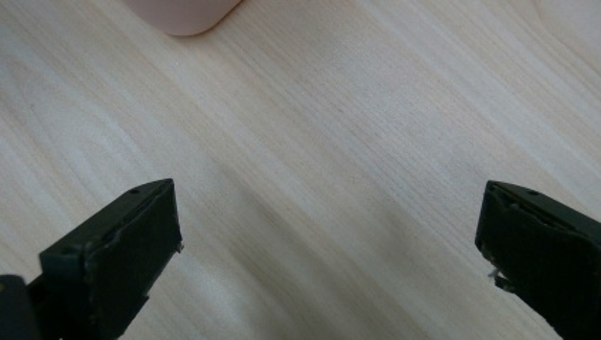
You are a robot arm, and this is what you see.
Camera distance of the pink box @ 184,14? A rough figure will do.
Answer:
5 inches
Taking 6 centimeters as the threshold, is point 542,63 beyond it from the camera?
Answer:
yes
